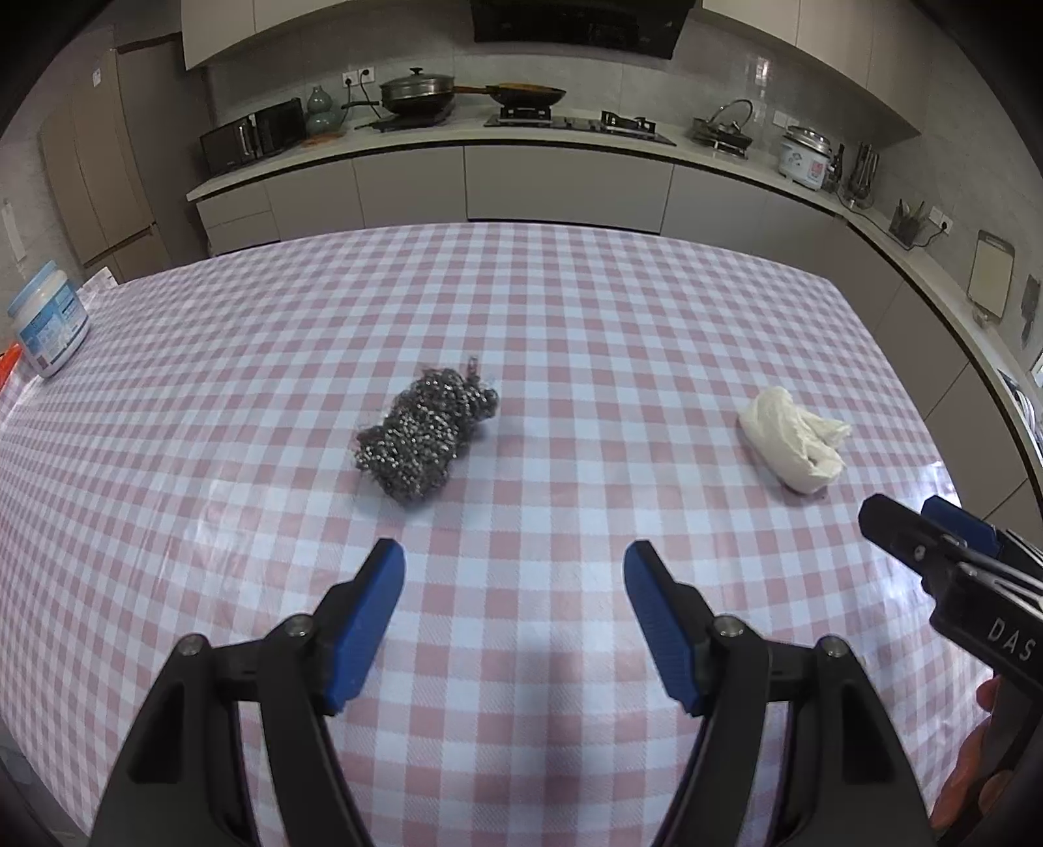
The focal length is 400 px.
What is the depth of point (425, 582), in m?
0.176
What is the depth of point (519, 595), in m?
0.173
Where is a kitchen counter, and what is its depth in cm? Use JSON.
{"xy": [457, 141], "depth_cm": 113.0}
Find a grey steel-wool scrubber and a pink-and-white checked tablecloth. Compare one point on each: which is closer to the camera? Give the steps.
Grey steel-wool scrubber: at (427, 444), depth: about 18.4 cm
Pink-and-white checked tablecloth: at (555, 313), depth: about 29.5 cm
Compare the depths: 18.4 < 29.5
Answer: grey steel-wool scrubber
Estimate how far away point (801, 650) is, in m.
0.065
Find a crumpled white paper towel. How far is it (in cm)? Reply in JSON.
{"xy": [793, 440], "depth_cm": 18.6}
